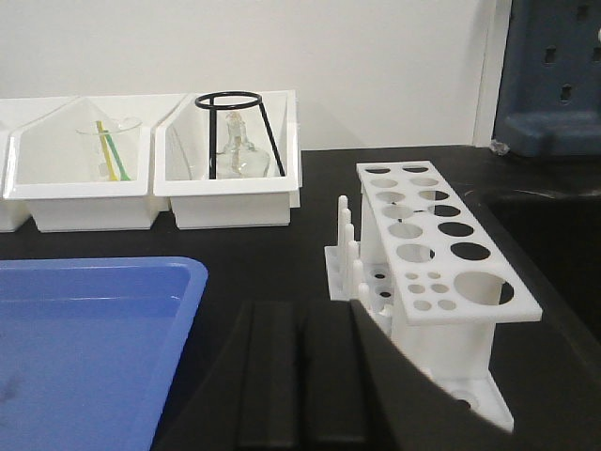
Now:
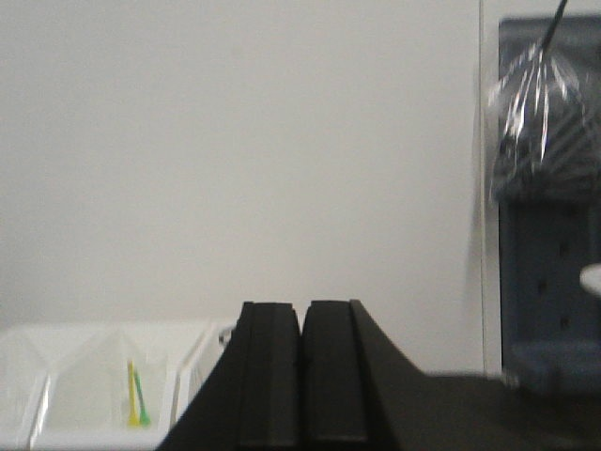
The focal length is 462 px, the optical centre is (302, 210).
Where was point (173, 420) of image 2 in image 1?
[152, 175]
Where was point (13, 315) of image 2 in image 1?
out of view
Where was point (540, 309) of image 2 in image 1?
[543, 78]
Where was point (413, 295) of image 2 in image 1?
[409, 65]
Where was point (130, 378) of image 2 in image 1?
[101, 138]
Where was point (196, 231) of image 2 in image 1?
out of view
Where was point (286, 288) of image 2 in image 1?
[269, 58]
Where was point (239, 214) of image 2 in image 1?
out of view
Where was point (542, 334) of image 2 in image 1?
[539, 104]
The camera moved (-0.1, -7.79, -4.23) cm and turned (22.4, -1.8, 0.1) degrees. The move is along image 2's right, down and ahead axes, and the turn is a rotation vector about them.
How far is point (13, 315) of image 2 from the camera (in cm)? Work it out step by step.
Match in image 1: out of view, so can't triangulate
Depth by eye ≈ 79.8 cm
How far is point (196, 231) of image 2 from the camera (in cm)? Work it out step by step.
Match in image 1: out of view, so can't triangulate
Depth by eye ≈ 78.2 cm
